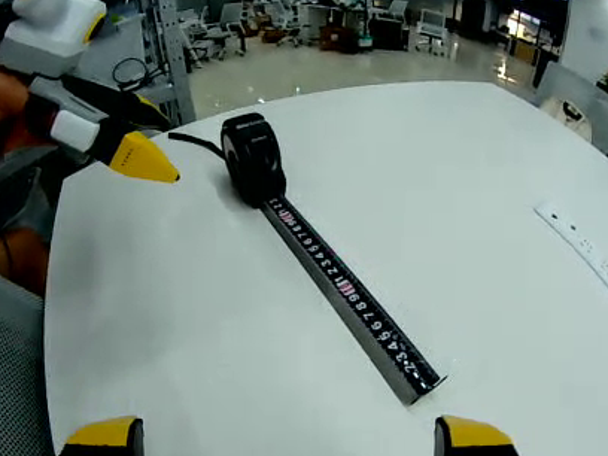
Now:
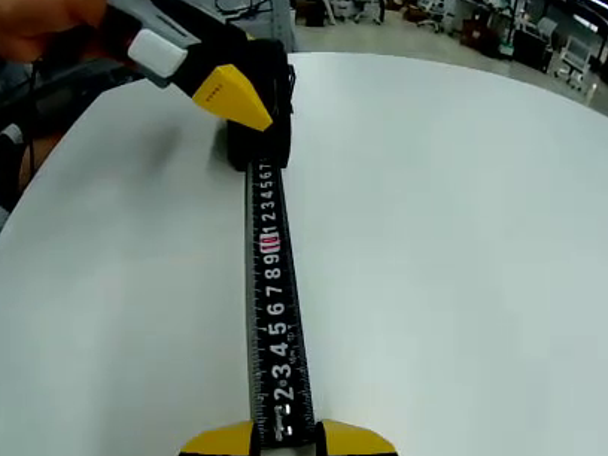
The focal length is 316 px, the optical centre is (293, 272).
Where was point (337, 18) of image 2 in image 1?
[202, 60]
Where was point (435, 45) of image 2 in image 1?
[297, 58]
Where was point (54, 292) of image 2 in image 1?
[155, 328]
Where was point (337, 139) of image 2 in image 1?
[301, 171]
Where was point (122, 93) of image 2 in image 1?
[88, 172]
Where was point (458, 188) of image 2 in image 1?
[388, 179]
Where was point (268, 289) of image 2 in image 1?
[325, 260]
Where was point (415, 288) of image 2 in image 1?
[392, 238]
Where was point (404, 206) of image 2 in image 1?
[364, 199]
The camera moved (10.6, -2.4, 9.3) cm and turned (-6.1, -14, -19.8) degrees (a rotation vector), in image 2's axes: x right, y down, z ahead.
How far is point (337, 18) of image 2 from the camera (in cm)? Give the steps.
In image 1: (202, 60)
Lens distortion: too large to triangulate
Estimated depth ≈ 321.2 cm
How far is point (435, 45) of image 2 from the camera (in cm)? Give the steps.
In image 1: (297, 58)
Lens distortion: too large to triangulate
Estimated depth ≈ 274.4 cm
